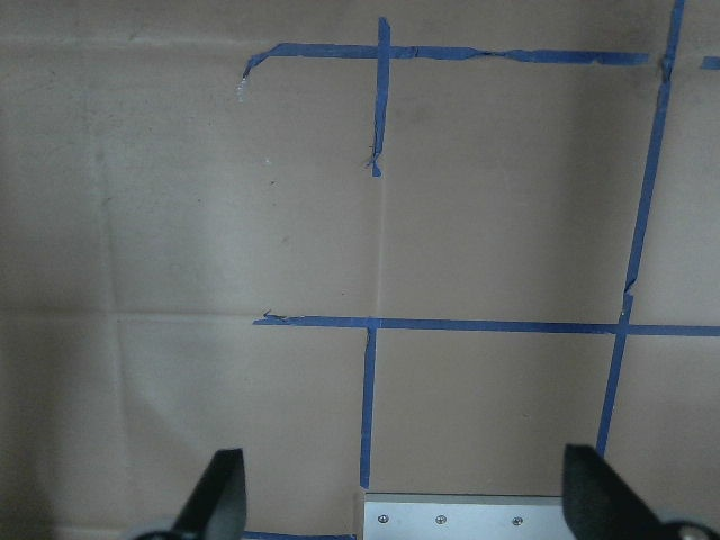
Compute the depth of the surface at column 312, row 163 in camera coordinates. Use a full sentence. The camera is separated from the surface at column 312, row 163 by 457 millimeters.
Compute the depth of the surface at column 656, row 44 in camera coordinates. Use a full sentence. The camera is separated from the surface at column 656, row 44 by 429 millimeters.
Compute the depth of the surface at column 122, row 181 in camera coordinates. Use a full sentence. The camera is separated from the surface at column 122, row 181 by 461 millimeters.
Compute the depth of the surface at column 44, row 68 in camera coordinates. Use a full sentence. The camera is separated from the surface at column 44, row 68 by 436 millimeters.
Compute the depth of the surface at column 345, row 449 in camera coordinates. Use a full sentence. The camera is separated from the surface at column 345, row 449 by 535 millimeters.
